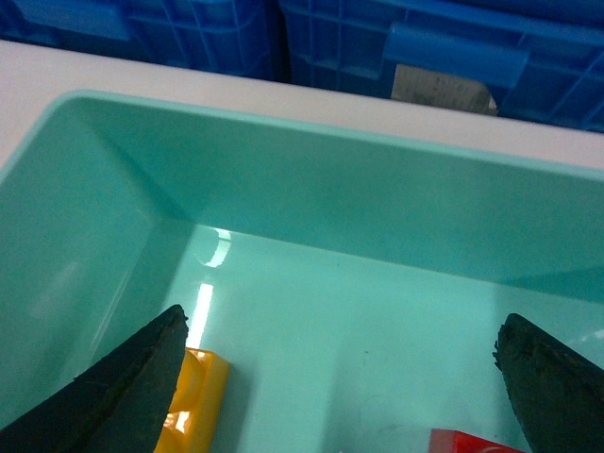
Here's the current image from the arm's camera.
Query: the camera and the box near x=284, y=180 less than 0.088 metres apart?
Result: no
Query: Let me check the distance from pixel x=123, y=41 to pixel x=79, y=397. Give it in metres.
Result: 0.356
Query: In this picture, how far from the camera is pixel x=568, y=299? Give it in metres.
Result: 0.216
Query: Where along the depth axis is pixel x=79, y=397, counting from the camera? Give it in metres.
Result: 0.066
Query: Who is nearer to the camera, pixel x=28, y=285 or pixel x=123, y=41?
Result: pixel x=28, y=285
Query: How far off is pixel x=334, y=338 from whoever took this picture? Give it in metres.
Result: 0.211
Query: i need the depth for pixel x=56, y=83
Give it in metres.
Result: 0.314
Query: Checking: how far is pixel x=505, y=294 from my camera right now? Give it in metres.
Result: 0.219
